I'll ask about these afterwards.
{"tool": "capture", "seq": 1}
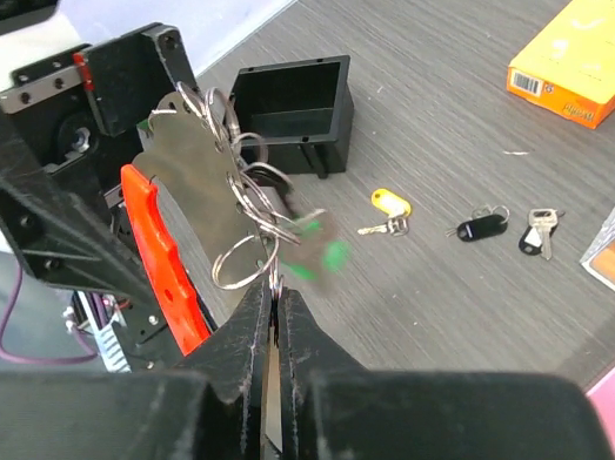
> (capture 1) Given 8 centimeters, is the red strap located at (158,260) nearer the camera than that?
No.
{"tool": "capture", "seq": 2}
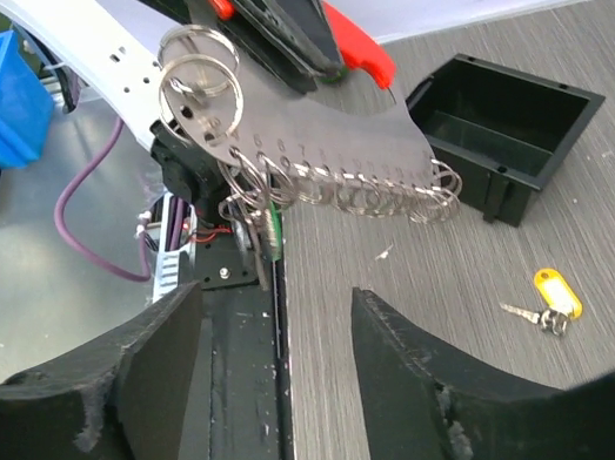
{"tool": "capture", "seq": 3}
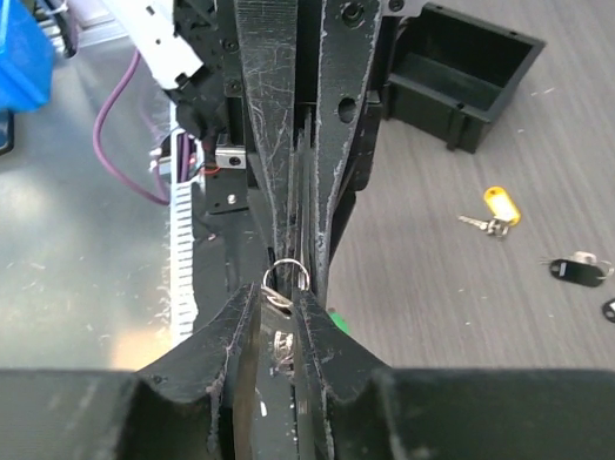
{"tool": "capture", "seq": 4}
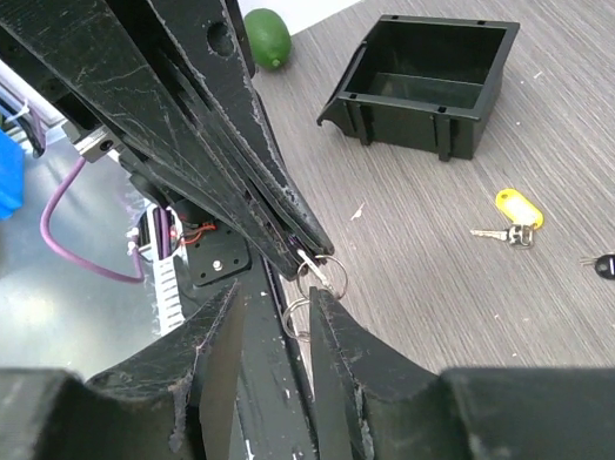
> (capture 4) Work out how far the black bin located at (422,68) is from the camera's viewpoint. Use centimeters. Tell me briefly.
The black bin located at (422,68) sits about 53.9 centimeters away.
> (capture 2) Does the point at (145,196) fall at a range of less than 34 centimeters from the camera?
No.
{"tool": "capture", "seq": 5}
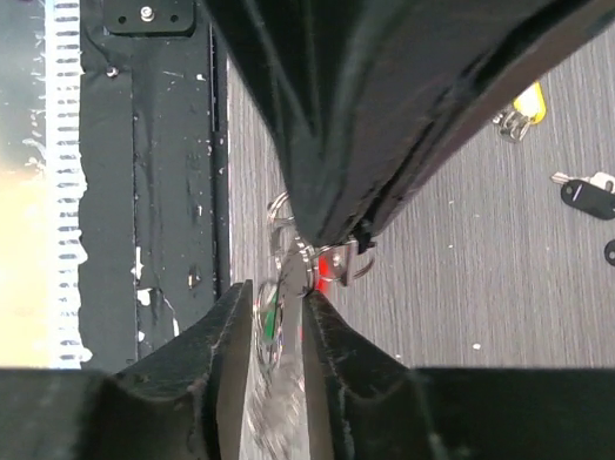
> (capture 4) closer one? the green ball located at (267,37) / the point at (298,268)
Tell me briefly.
It's the point at (298,268).
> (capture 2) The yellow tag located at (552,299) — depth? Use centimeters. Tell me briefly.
Its depth is about 40.0 centimeters.
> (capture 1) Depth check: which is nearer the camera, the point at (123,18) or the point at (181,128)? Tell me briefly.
The closer one is the point at (181,128).
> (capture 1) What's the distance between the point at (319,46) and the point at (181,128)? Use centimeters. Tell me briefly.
Somewhere around 55.9 centimeters.
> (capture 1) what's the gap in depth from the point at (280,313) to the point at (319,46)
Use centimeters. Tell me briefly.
54.4 centimeters behind.
